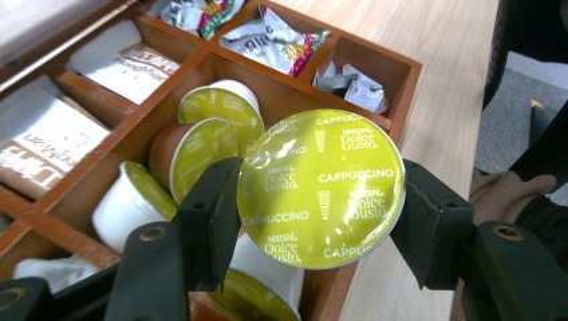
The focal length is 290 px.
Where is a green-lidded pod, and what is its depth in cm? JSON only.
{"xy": [322, 191], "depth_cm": 7.9}
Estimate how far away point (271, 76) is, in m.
0.176
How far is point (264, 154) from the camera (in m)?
0.091
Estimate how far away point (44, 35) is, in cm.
14.8
